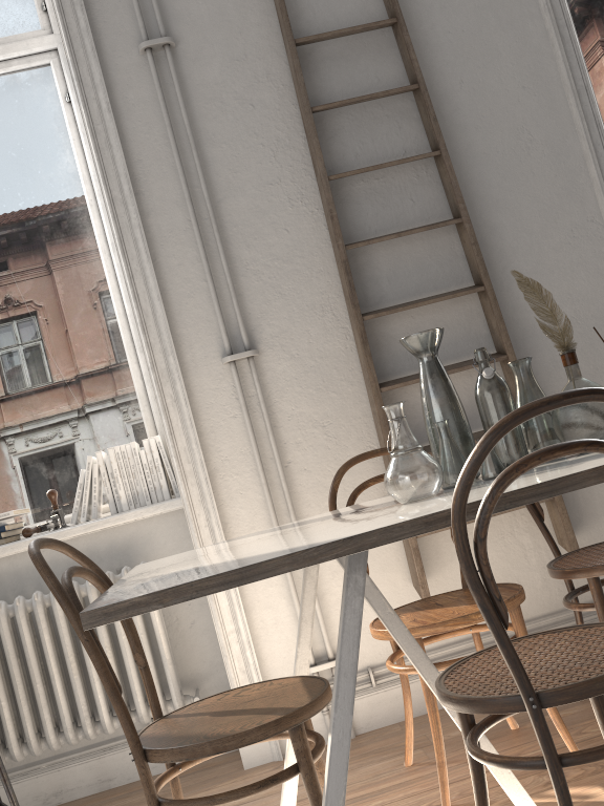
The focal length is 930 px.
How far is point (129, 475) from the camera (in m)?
3.546
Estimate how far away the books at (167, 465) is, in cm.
355.6
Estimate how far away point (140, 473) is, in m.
3.534
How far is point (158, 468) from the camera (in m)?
3.542
